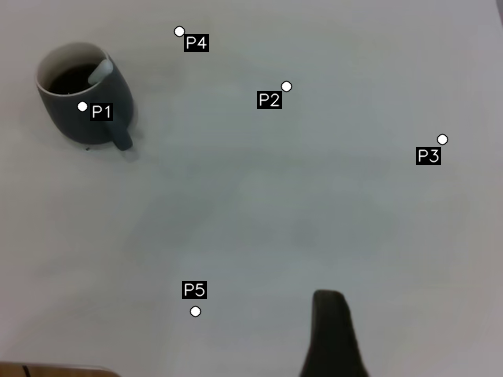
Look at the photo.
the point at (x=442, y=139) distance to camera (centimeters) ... 59.1
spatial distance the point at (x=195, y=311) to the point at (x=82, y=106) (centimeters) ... 25.5
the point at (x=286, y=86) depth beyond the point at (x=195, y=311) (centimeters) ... 14.5
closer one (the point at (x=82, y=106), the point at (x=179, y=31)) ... point at (x=82, y=106)
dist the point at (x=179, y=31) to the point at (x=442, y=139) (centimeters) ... 38.6
